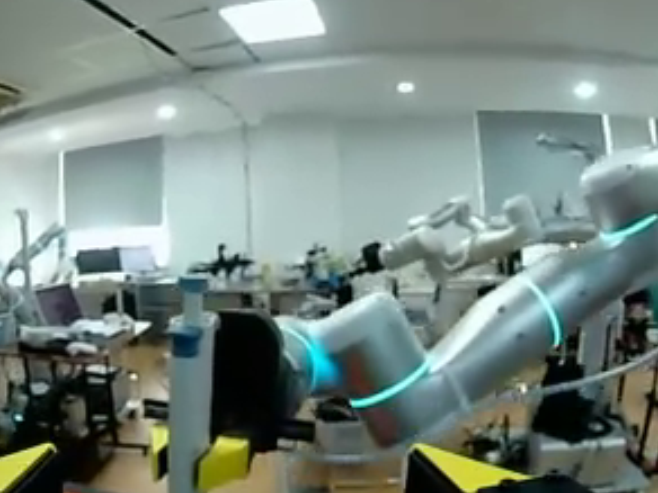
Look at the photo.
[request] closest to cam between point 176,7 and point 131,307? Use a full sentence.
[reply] In this photo, of point 176,7 and point 131,307, the one closer to the camera is point 176,7.
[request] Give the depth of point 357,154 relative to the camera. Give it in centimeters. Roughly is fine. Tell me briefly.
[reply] Along the camera's viewing axis, point 357,154 is 522 cm out.
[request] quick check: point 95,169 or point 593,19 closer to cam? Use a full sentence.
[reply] Comparing point 95,169 with point 593,19, the nearer to the camera is point 593,19.
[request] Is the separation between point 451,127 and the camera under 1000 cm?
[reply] Yes.
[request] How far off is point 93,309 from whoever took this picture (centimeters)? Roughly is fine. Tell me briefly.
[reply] Measured from the camera, point 93,309 is 491 cm away.
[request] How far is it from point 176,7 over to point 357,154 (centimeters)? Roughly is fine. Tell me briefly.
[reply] The estimated distance from point 357,154 to point 176,7 is 293 cm.
